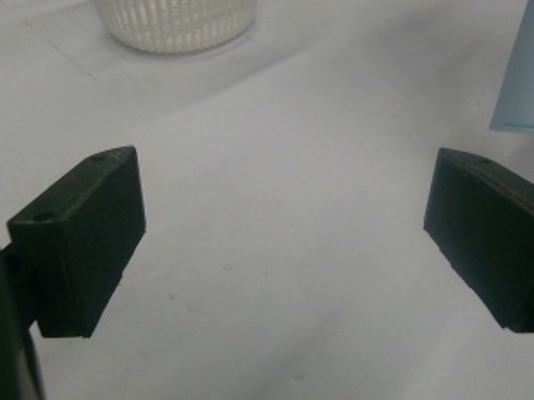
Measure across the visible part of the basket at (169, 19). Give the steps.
Actual size ~ 11.3 cm
Edges: (102, 19), (252, 19)
Size in pixels = 252 - 102 = 150 px
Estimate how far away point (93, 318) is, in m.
0.075
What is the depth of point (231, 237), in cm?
18.4
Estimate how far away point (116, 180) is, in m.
0.088
